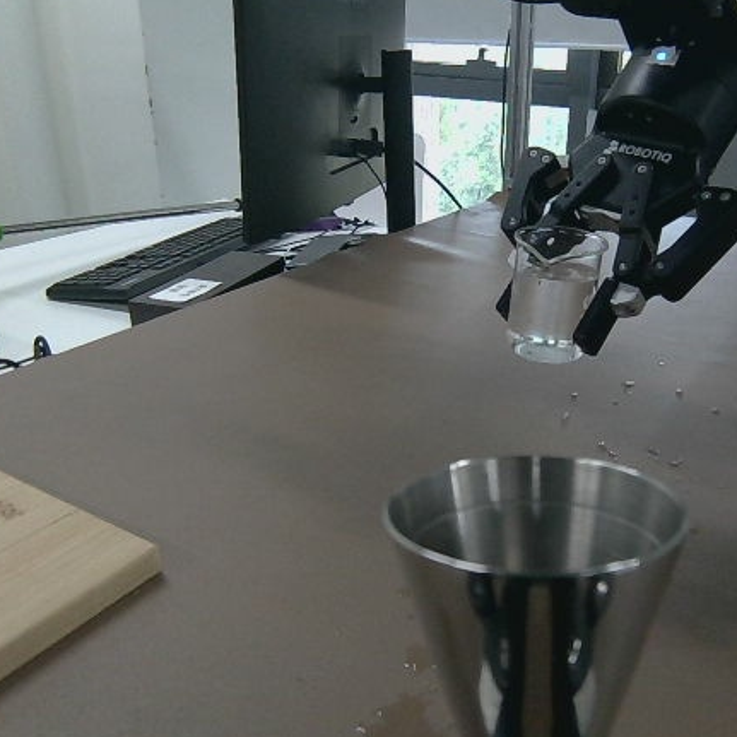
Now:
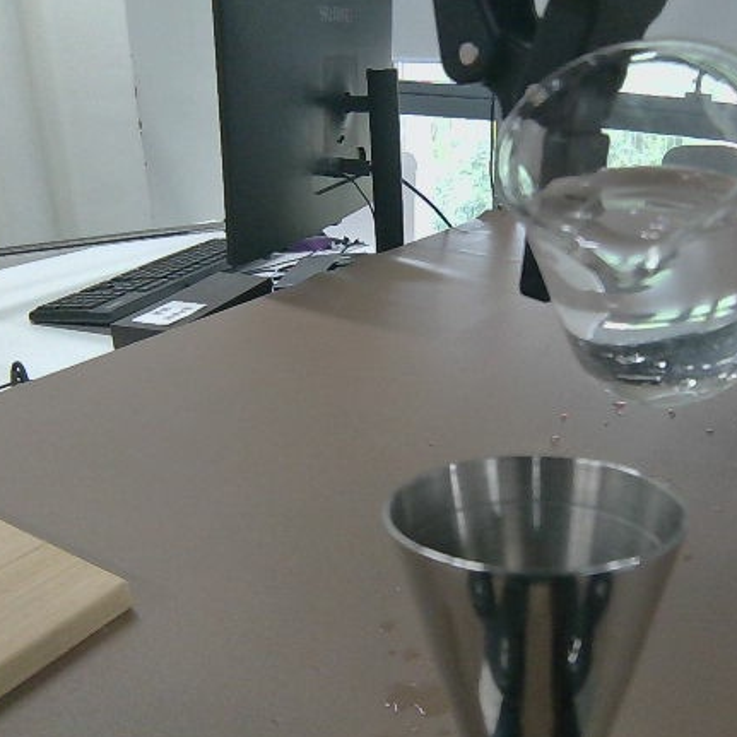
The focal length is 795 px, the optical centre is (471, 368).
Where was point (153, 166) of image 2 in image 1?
[163, 144]
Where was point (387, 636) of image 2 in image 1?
[405, 602]
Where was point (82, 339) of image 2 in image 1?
[101, 315]
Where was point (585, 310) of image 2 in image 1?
moved
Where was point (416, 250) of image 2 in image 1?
[427, 231]
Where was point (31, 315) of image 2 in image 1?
[48, 291]
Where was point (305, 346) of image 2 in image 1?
[320, 324]
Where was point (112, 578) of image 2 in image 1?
[142, 543]
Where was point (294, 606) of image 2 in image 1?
[316, 572]
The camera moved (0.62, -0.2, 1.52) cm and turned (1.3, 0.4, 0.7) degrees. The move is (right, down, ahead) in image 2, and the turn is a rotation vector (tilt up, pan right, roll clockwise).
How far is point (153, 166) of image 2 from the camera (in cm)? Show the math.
In image 1: (163, 144)
Lens distortion: small
Corrected for the turn = (163, 144) rotated by (-1.3, -0.4, -0.7) degrees = (156, 167)
Shift in x = 156 - 153 = 3 px, too small to triangulate
Estimated depth: about 227.0 cm
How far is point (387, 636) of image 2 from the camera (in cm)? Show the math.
In image 1: (405, 602)
Lens distortion: small
Corrected for the turn = (405, 602) rotated by (-1.3, -0.4, -0.7) degrees = (402, 623)
Shift in x = 402 - 387 = 15 px
Pixels from centre = 402 - 471 = -69 px
Depth = (focal length * move right - pixels from centre * move ahead) / shift = (795 * 0.62 - (-69) * 1.52) / 15 = (492.9 - (-104.88)) / 15 = 597.78 / 15 = 39.9 cm
